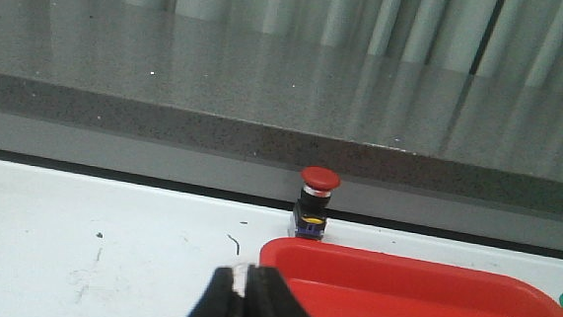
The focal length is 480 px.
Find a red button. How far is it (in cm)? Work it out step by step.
Location: (318, 178)
Edge pixels: (303, 178), (339, 178)
Size in pixels = 339 - 303 = 36 px
Actual size ~ 3.6 cm
Distance from the camera = focal length * actual size / size in pixels = 480 * 3.6 / 36 = 48.0 cm
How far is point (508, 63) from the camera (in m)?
1.163
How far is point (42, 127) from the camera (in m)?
0.525
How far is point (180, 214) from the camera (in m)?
0.504
